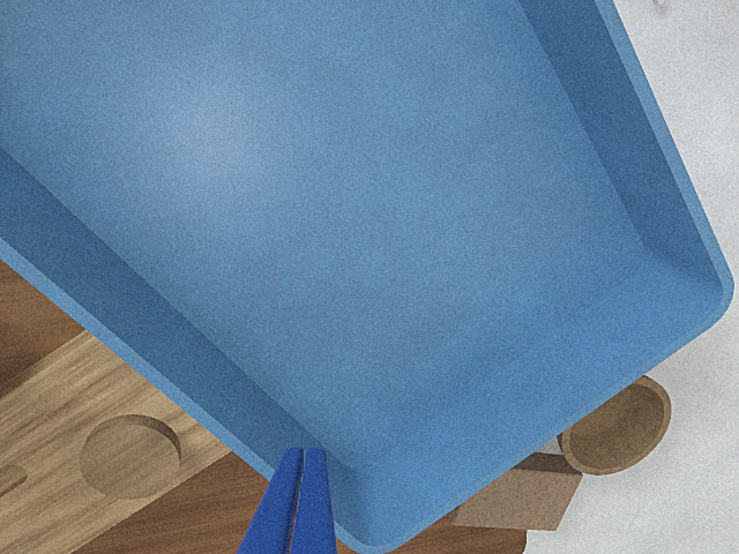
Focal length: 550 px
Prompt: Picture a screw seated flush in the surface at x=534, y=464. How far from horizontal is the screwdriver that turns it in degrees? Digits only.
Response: 0

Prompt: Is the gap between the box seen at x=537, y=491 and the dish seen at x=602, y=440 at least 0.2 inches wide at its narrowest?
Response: Yes.

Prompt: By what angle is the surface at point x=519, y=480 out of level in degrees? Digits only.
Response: 0

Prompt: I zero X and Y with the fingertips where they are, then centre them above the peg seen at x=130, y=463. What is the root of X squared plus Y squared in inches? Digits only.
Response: 4.1

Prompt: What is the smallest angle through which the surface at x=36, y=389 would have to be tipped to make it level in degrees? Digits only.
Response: 0

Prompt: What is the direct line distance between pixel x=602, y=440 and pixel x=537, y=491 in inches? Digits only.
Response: 1.7

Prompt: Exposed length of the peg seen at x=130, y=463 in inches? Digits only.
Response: 0.3

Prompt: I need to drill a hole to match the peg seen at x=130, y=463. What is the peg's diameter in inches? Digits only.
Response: 1.5

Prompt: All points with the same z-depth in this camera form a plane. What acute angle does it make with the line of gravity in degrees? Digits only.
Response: 65

